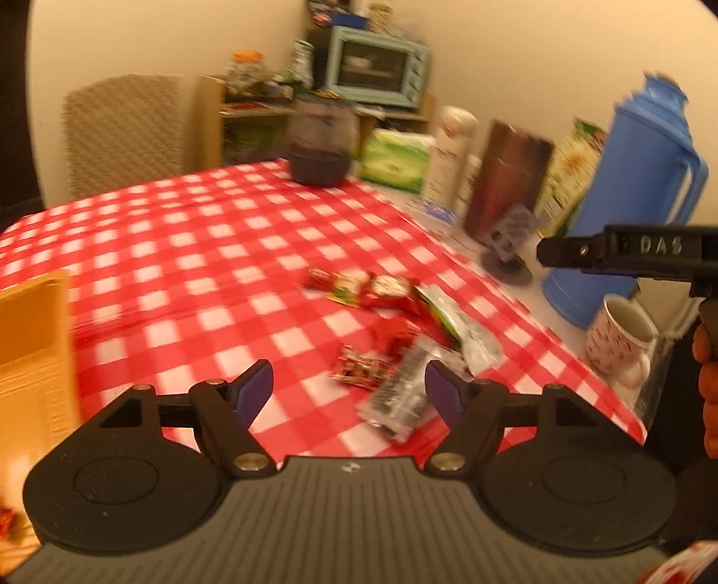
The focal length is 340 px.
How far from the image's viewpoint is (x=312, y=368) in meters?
0.284

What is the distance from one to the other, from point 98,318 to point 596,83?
1.259 metres

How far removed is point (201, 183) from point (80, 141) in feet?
2.325

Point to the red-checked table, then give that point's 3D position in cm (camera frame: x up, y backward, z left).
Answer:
(180, 252), at (4.0, -38.5, 21.5)

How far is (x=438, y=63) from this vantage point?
3.862 feet

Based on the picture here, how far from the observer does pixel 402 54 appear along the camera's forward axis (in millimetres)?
1149

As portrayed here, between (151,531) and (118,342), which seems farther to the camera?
(118,342)

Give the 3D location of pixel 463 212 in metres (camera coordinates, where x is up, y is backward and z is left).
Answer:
(0.136, -0.607, -0.219)

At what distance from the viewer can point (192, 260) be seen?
375 millimetres

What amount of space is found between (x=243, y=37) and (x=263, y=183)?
984mm

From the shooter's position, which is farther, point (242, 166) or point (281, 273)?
point (242, 166)

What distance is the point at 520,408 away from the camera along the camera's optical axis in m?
0.083

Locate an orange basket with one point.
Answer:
[32,342]

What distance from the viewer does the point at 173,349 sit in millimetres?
270

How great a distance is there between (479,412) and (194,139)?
4.771 feet

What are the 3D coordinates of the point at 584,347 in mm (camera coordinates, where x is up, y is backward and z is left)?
(-84, -351, -305)

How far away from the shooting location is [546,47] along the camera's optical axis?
752 mm

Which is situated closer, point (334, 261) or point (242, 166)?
point (334, 261)

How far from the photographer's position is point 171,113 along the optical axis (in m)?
0.927
